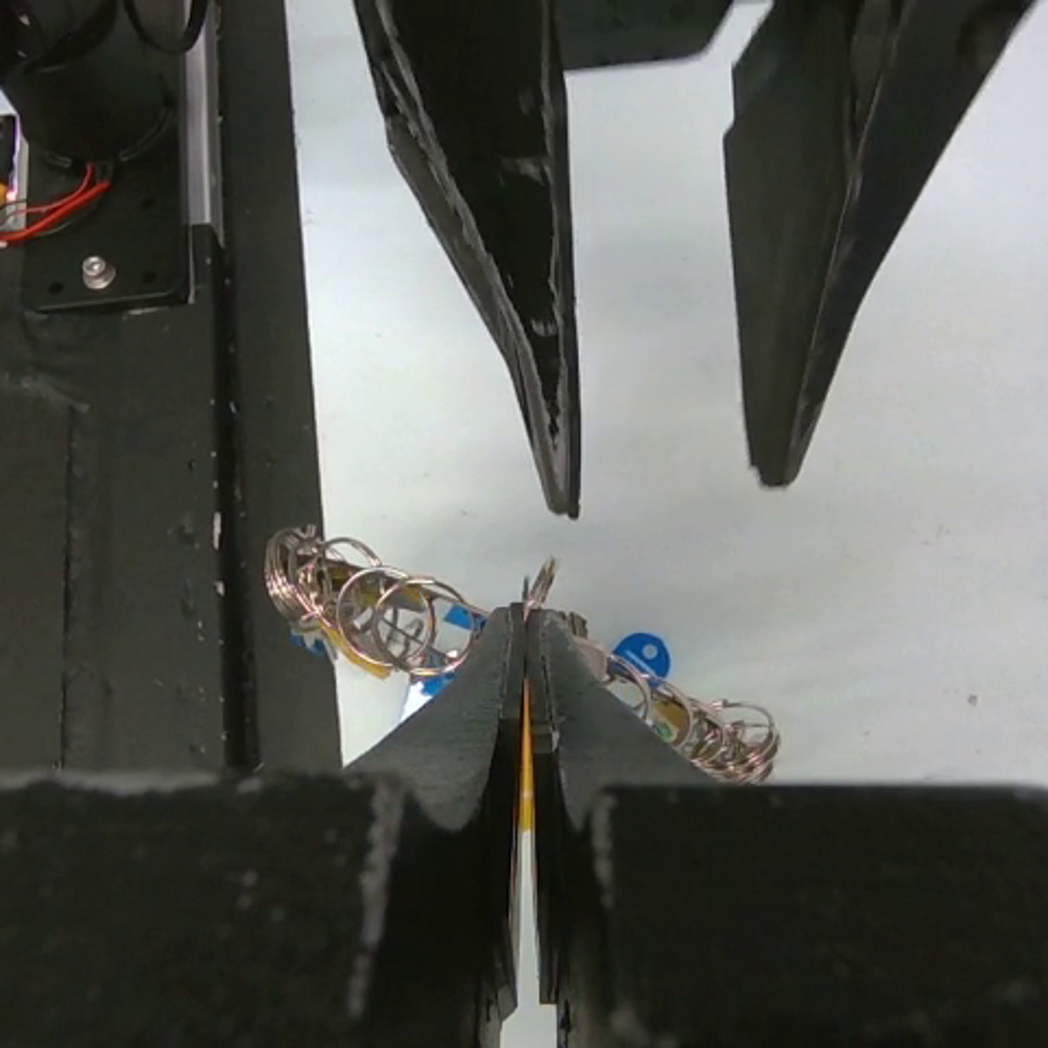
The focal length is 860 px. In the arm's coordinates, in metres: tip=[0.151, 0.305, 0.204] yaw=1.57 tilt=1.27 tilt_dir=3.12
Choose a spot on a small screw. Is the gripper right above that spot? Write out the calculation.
Small screw: at (99, 271)
Spot straight below the gripper: (512, 756)
Offset right in the image: about -0.184 m
Offset up in the image: about 0.207 m
Image right, in the arm's axes = (cos(yaw), sin(yaw)) = (cos(1.57), sin(1.57)) = (0.001, 1.000)
Image up, in the arm's axes = (-sin(yaw), cos(yaw)) = (-1.000, 0.001)
Move = offset right * image right + offset up * image up = -0.184 * (0.001, 1.000) + 0.207 * (-1.000, 0.001) = (-0.207, -0.184) m
Target = tip + move = (0.151, 0.305) + (-0.207, -0.184) = (-0.056, 0.121) m
Distance to move = sqrt((-0.207)^2 + (-0.184)^2) = 0.277 m
Lined up (within 0.02 m)? 0.277 >= 0.02, so no
